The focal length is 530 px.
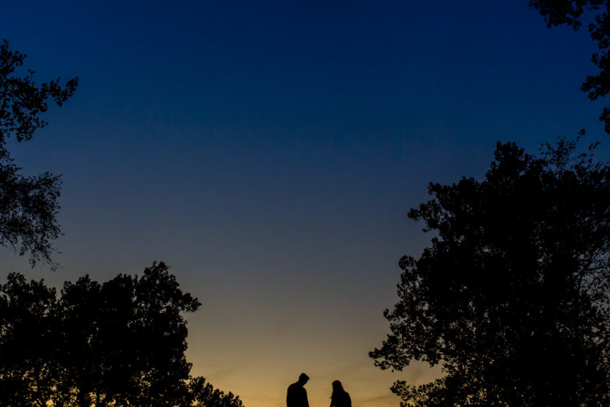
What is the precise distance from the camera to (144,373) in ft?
106

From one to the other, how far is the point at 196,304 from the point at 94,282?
612 cm

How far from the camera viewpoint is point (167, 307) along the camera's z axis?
108ft

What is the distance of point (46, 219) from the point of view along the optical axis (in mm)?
17334

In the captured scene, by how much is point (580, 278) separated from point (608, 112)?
11.1 m

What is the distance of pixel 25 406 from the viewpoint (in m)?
31.2

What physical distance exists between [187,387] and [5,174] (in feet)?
74.4

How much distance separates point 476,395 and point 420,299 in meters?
5.13

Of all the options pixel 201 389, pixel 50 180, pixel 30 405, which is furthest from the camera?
pixel 201 389

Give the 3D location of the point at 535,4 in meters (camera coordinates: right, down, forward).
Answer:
(6.90, -5.93, 15.73)

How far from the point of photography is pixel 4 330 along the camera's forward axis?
31157mm

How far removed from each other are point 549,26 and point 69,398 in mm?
31358

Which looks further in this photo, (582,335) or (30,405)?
(30,405)

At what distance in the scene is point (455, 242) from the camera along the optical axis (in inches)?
1007

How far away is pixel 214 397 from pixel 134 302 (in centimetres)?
976

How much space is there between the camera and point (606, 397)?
22.6 metres

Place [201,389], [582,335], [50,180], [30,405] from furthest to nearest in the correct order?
1. [201,389]
2. [30,405]
3. [582,335]
4. [50,180]

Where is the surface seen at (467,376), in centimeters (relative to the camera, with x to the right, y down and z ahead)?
(761, 807, 2445)

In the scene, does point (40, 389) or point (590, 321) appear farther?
point (40, 389)

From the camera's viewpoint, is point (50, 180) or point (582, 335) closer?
point (50, 180)

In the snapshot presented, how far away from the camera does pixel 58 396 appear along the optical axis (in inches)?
1247

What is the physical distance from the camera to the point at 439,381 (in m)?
25.4

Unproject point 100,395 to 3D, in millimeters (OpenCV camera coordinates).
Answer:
(-12185, 11496, 32321)
